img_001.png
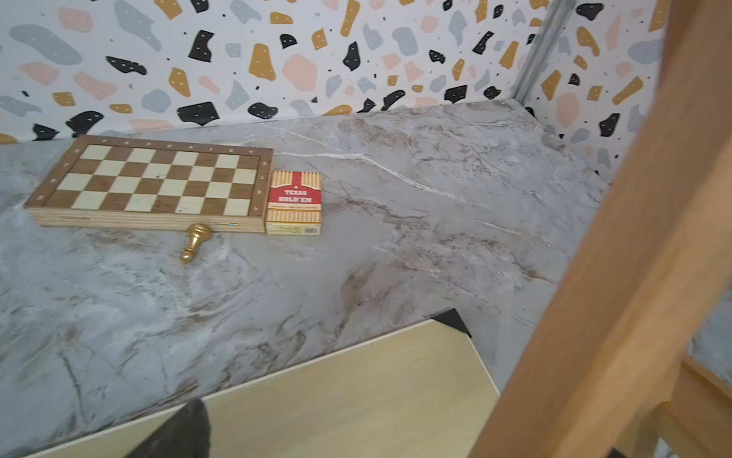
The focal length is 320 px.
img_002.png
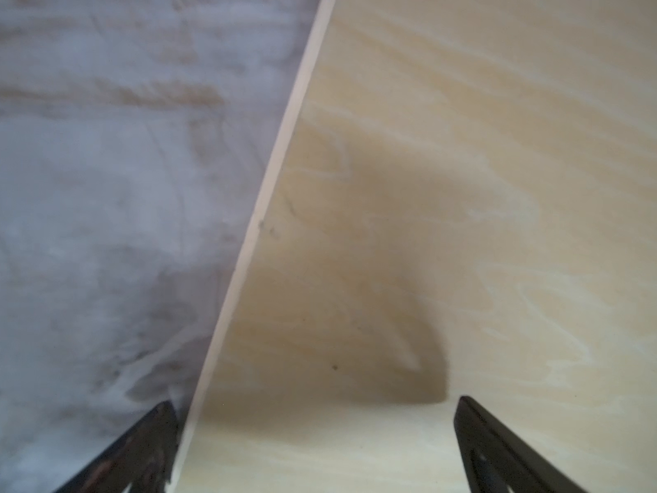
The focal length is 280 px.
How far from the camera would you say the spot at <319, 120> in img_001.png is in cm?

approx. 55.5 centimeters

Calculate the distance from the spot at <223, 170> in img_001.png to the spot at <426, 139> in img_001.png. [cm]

approx. 34.1 centimeters

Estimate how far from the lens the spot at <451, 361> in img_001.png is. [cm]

approx. 32.2 centimeters

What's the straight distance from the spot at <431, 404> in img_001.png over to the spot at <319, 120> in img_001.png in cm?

approx. 44.0 centimeters

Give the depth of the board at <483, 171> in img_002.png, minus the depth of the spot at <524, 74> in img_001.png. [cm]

-62.1 centimeters

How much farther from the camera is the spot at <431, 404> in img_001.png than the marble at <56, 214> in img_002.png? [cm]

22.3 centimeters

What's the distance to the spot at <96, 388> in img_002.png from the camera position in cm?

approx. 8.4 centimeters

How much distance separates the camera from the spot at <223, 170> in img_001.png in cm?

approx. 40.2 centimeters

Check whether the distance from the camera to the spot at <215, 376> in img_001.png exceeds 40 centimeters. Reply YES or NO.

NO

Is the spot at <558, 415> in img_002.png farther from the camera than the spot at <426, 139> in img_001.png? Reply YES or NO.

NO

